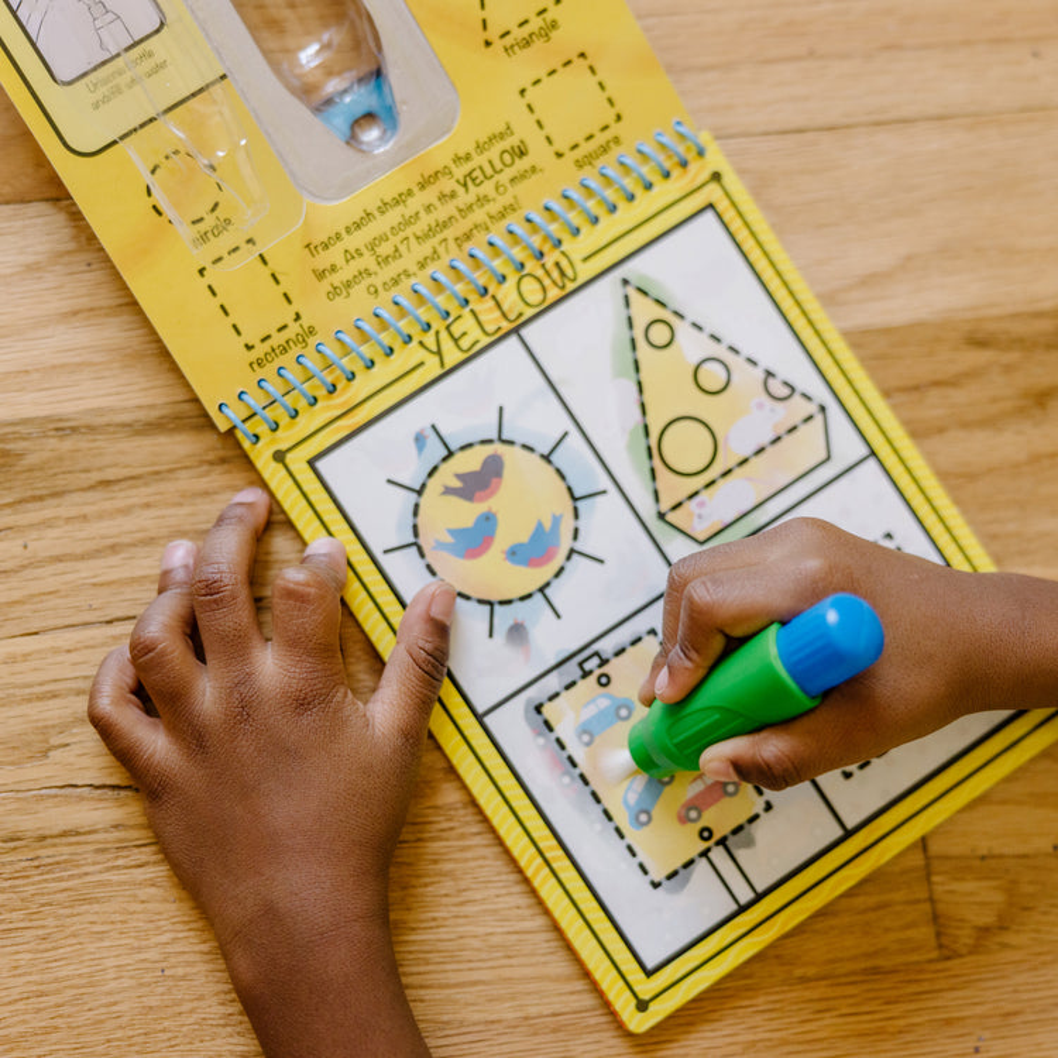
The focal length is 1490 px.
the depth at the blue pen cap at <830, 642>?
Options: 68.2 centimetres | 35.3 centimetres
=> 35.3 centimetres
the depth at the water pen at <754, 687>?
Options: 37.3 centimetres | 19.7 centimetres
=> 37.3 centimetres
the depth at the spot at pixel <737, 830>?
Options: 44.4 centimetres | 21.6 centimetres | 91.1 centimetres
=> 44.4 centimetres
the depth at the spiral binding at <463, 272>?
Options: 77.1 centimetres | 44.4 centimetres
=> 44.4 centimetres
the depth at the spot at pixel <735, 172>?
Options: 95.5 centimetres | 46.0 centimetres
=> 46.0 centimetres
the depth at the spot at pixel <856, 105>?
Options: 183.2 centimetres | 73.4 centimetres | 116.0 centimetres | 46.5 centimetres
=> 46.5 centimetres
